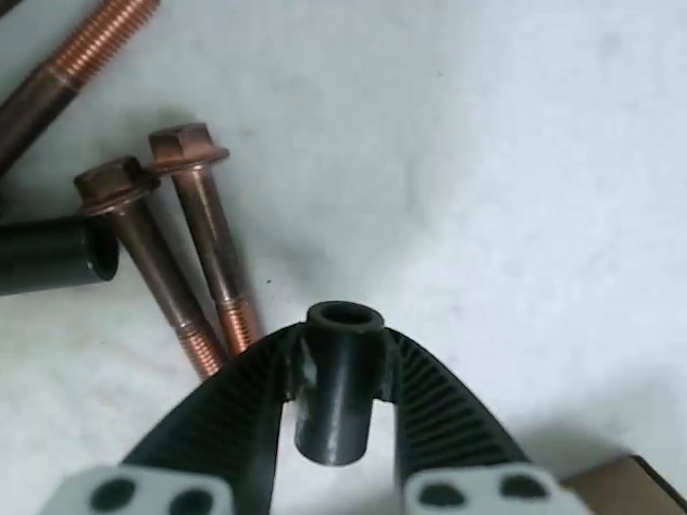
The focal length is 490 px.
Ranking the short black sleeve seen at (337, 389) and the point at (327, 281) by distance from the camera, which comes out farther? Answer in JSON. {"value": "point at (327, 281)"}
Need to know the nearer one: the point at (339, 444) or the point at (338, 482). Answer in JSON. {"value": "point at (339, 444)"}
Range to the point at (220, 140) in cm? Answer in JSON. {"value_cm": 13}
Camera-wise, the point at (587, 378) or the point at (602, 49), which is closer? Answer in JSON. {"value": "point at (602, 49)"}
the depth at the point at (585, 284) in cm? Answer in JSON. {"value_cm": 15}
